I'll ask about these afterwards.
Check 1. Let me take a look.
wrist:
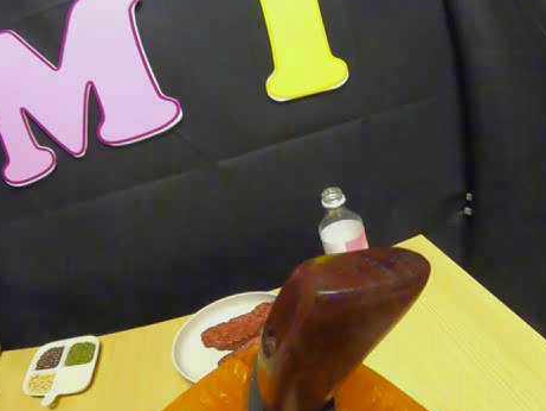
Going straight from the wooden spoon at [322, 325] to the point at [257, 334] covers 49 centimeters.
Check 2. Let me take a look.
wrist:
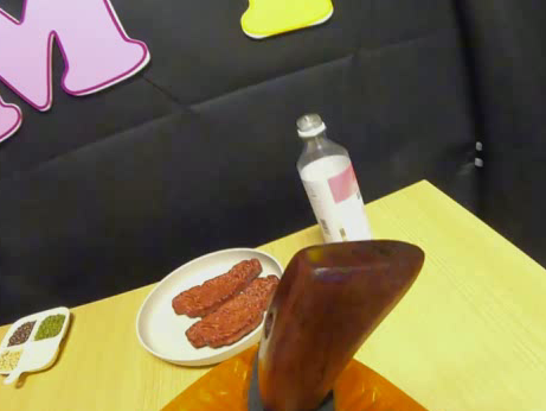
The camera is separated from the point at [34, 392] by 40 centimeters.
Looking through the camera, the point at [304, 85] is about 63 centimeters away.
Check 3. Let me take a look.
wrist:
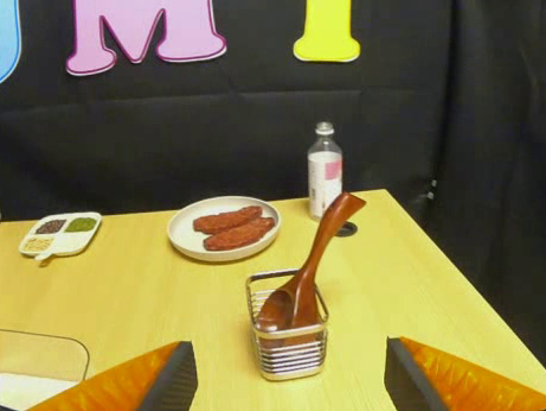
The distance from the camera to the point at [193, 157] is 86 centimeters.
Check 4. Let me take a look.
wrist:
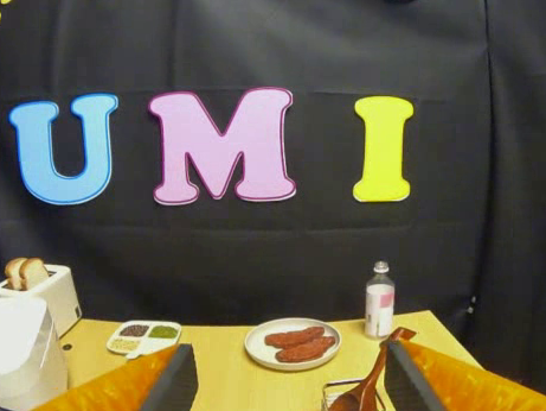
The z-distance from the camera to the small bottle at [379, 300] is 76 centimeters.
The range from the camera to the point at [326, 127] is 96 centimeters.
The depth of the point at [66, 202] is 89 centimeters.
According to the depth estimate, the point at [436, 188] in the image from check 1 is 85 centimeters from the camera.
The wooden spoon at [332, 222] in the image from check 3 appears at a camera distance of 37 centimeters.
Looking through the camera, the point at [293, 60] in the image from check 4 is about 93 centimeters away.
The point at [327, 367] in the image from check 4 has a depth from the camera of 68 centimeters.
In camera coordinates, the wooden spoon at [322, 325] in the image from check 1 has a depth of 7 centimeters.
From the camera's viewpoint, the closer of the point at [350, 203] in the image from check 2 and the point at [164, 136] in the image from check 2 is the point at [350, 203] in the image from check 2.
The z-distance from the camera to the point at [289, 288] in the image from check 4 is 101 centimeters.
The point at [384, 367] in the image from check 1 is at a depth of 41 centimeters.
